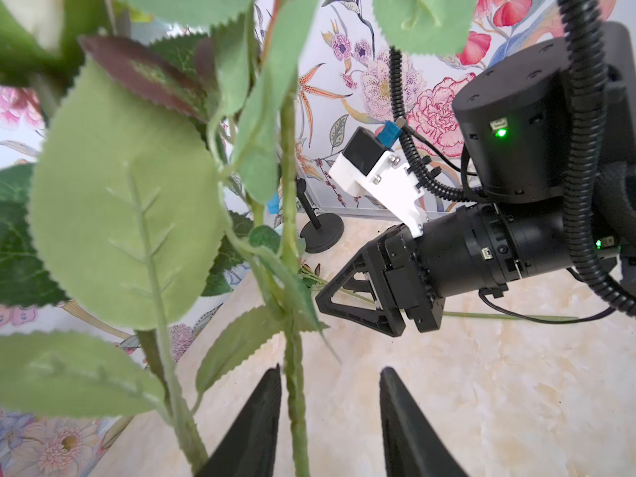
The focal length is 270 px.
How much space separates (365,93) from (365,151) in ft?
1.131

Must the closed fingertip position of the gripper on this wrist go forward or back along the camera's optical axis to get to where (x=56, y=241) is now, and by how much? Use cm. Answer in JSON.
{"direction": "back", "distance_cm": 2.7}

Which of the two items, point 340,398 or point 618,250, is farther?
point 340,398

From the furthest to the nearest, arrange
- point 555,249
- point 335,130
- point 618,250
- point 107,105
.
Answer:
point 335,130
point 555,249
point 618,250
point 107,105

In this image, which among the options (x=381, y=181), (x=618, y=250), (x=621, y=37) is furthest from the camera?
(x=381, y=181)

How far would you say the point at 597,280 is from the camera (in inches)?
5.03

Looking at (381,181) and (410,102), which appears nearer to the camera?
(381,181)

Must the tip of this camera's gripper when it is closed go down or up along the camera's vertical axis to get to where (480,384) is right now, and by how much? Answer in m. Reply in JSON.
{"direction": "down", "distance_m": 0.112}

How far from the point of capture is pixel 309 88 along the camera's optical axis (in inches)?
21.51

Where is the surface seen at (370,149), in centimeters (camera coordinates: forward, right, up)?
(20.3, 4.1, 6.4)

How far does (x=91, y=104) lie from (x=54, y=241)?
0.033m

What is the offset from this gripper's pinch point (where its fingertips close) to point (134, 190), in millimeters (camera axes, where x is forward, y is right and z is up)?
(-24, -53, 60)

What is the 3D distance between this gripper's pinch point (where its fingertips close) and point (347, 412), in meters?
0.311

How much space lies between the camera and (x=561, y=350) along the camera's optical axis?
0.294 m

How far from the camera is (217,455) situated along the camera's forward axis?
63mm

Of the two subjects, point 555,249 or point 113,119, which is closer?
point 113,119

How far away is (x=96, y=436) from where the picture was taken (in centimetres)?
48.7

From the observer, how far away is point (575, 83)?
9.6 cm

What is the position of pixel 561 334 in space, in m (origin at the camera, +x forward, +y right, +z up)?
(0.304, 0.289, -0.106)

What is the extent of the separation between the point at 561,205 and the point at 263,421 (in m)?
0.173

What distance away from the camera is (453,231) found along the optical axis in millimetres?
178

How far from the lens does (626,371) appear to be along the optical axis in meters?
0.260

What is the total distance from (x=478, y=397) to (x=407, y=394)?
0.990 ft

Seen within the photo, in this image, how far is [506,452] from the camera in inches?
10.38

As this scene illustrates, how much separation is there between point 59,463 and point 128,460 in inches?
4.11

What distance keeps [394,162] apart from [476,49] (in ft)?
0.951

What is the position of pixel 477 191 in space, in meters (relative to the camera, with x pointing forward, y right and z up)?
(0.174, 0.108, 0.030)
